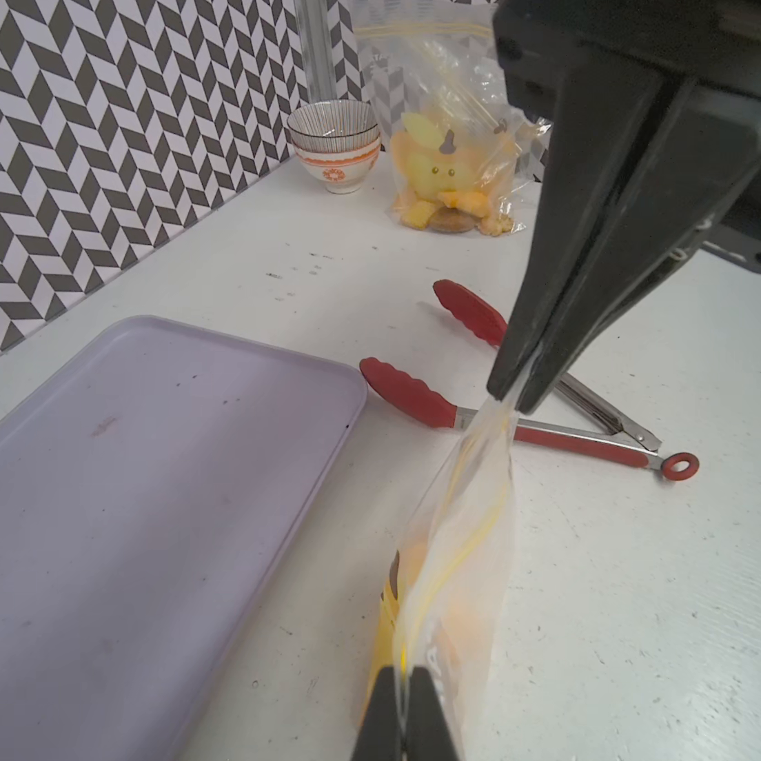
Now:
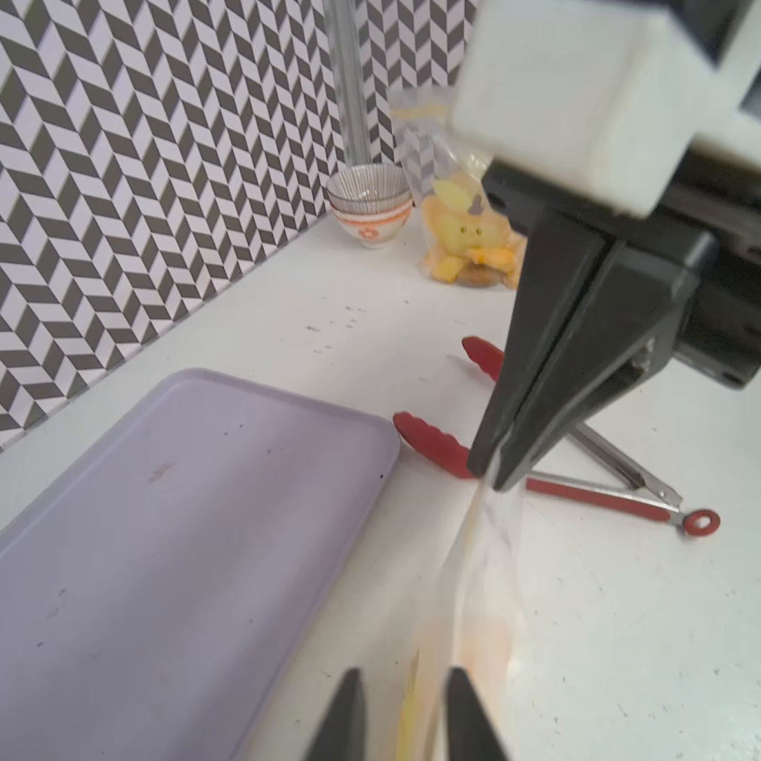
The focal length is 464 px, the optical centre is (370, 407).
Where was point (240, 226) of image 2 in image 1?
[194, 166]
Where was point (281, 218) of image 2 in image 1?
[240, 160]
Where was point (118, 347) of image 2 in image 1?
[58, 295]
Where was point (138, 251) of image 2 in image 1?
[77, 188]
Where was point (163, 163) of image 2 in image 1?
[101, 86]
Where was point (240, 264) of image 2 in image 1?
[194, 209]
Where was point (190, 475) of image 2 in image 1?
[138, 429]
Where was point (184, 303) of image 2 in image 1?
[132, 249]
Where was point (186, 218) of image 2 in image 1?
[131, 153]
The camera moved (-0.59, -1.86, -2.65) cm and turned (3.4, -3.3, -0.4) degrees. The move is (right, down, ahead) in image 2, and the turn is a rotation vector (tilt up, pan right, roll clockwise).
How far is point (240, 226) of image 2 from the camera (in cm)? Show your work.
Match in image 1: (194, 166)
Lens distortion: small, but non-square pixels can throw off triangulation
Depth by eye ≈ 66.1 cm
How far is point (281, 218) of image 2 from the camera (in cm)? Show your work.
Match in image 1: (240, 160)
Lens distortion: small, but non-square pixels can throw off triangulation
Depth by eye ≈ 71.5 cm
